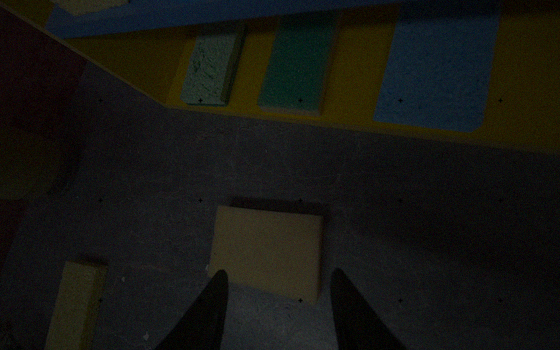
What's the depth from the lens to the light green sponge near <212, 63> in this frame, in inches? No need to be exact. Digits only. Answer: 10
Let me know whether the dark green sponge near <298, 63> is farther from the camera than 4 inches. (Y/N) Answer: Y
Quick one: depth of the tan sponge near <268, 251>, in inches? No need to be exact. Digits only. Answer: 7
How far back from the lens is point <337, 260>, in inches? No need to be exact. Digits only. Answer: 7
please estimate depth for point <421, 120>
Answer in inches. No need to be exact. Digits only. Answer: 7
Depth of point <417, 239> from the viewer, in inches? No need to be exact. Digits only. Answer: 7
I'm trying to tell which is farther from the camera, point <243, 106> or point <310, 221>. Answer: point <243, 106>
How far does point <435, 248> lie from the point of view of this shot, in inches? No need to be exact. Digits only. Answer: 6
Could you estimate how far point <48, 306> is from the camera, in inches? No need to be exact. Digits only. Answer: 12
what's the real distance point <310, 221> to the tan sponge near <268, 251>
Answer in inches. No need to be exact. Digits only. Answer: 2
